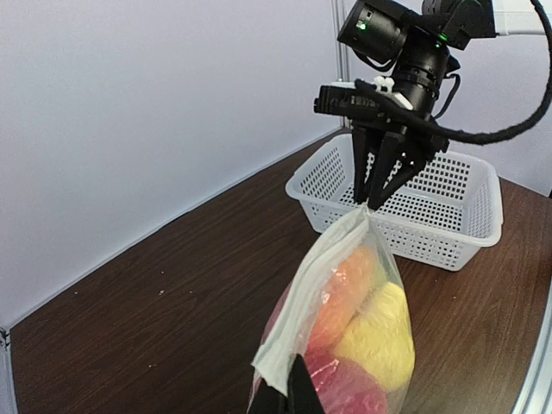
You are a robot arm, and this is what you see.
- the surface at (461, 379) depth estimate: 27.9 centimetres
- the surface at (416, 129) depth estimate: 24.6 centimetres
- the surface at (164, 63) depth estimate: 50.9 centimetres
- the surface at (197, 68) depth estimate: 56.1 centimetres
- the surface at (239, 346) depth estimate: 37.0 centimetres
- the surface at (254, 115) depth estimate: 71.1 centimetres
- the surface at (397, 48) distance from viewpoint: 24.7 centimetres
- straight-line distance the surface at (416, 129) to the surface at (461, 379): 30.6 centimetres
